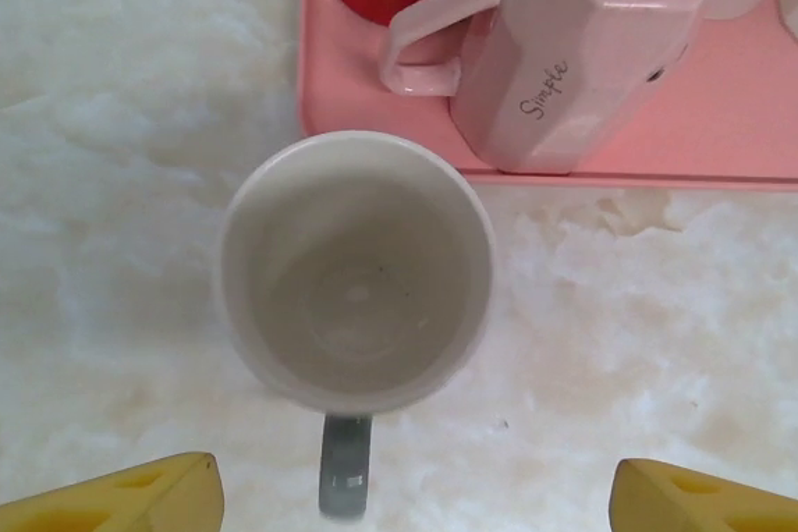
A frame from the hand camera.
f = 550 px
If the fingertips moved straight toward the upright grey mug located at 355,272 and could travel 40cm, would they fall short of it? Return a boolean.
Answer: false
How should the upright grey mug located at 355,272 be displaced, using the camera's left/right, up/down and forward/back directions, so that it sits where the pink tray located at 756,139 is? Measure in centimetres. Count left and down and forward as positive.
Answer: [-20.8, -7.1, +3.7]
